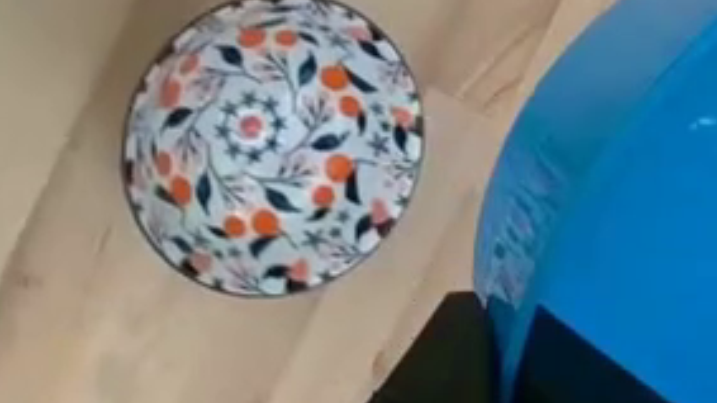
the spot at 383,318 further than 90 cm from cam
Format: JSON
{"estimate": false}

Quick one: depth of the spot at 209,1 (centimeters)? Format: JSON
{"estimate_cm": 35.1}

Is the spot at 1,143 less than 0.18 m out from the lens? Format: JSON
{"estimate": false}

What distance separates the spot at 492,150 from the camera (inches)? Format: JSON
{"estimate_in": 16.7}

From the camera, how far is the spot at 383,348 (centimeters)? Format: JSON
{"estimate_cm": 43.4}

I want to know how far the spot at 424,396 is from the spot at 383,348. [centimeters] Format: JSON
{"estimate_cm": 36.4}

